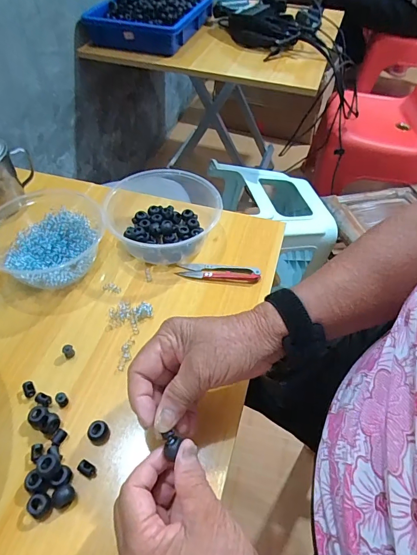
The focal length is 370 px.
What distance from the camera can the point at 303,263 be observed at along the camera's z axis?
105.7 cm

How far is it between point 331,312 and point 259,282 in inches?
6.17

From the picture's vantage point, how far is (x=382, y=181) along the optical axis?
1.078 m

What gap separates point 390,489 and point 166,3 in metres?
1.029

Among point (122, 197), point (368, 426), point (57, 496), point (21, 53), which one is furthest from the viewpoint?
point (21, 53)

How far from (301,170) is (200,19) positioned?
0.659 metres

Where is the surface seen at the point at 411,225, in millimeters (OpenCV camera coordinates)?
(163, -42, 298)

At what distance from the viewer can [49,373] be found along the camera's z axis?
1.237 ft

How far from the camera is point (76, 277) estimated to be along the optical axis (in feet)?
1.440

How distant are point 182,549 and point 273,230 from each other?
1.238 feet

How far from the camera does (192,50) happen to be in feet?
2.885

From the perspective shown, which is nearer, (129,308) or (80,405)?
(80,405)

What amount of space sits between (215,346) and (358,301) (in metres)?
0.120

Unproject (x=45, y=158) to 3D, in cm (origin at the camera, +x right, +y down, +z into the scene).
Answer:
(-36.6, -26.8, 84.2)

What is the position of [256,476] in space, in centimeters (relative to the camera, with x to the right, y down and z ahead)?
(9.8, 40.7, 77.2)

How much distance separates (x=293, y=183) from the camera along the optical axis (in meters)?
0.992

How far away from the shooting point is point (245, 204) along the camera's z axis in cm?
140.5

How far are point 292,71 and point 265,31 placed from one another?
0.361 feet

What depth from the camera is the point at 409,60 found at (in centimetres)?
166.6

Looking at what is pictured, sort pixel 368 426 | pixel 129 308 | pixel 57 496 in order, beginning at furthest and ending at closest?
pixel 129 308 → pixel 57 496 → pixel 368 426

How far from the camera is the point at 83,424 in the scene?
0.345 meters

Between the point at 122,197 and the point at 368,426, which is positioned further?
the point at 122,197

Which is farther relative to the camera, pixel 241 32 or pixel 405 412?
pixel 241 32
